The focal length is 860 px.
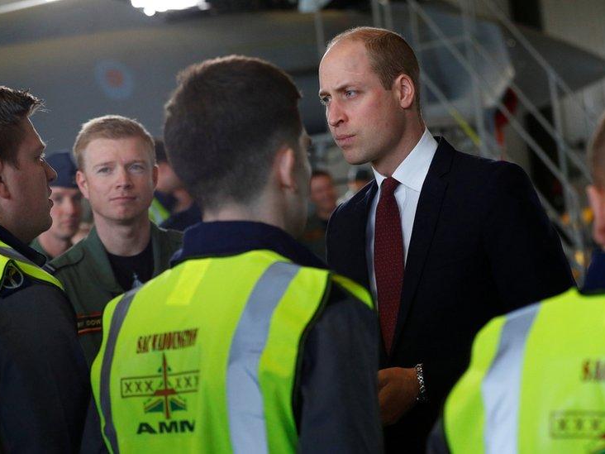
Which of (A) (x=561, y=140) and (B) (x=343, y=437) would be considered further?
(A) (x=561, y=140)

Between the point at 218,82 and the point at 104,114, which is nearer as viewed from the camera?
the point at 218,82

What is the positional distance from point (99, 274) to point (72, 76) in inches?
166

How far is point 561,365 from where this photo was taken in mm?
1296

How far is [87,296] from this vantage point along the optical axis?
119 inches

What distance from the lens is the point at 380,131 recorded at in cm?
248

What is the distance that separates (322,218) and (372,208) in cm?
472

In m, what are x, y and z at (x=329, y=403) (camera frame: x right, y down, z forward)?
(0.05, 0.30, 1.48)

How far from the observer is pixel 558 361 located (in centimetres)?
130

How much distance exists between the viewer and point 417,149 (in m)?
2.50

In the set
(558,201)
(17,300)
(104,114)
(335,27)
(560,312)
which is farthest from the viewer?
(558,201)

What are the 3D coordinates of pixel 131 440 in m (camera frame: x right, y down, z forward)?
(-0.33, 0.41, 1.65)

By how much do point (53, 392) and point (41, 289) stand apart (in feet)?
0.81

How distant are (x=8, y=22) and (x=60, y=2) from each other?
478 mm

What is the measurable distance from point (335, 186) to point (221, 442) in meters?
6.71

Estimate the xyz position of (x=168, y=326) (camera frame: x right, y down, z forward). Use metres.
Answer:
(-0.25, 0.19, 1.62)

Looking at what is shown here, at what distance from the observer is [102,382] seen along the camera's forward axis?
1727mm

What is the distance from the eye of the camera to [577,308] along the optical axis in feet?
4.34

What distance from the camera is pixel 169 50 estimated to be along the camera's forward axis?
7.40 metres

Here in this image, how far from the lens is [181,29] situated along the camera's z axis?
25.0 feet

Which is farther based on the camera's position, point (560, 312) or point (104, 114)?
point (104, 114)

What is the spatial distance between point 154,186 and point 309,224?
404 centimetres

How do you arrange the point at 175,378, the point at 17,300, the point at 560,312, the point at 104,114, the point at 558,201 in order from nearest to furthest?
the point at 560,312 < the point at 175,378 < the point at 17,300 < the point at 104,114 < the point at 558,201
